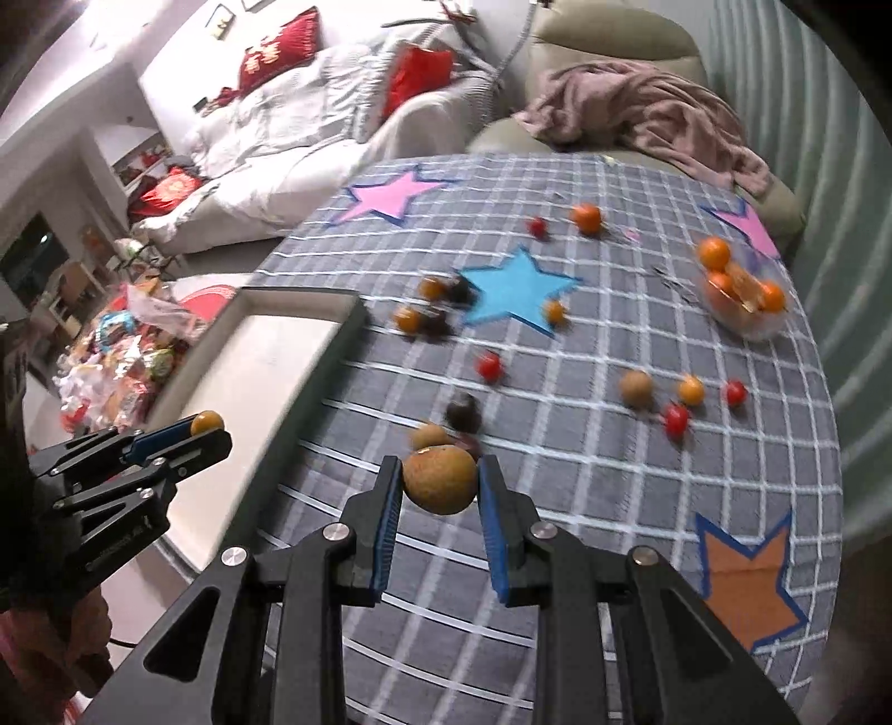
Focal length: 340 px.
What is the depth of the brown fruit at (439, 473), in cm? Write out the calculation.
Real span ≈ 2.4 cm
Edge pixels: (438, 446), (442, 514)
Span in the image = sqrt((442 - 438)^2 + (514 - 446)^2) = 68 px
Distance from the camera = focal length * real span / span in the image = 340 * 2.4 / 68 = 12.0 cm
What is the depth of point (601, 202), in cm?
38.9
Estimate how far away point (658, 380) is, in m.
0.235
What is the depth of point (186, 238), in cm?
169.1
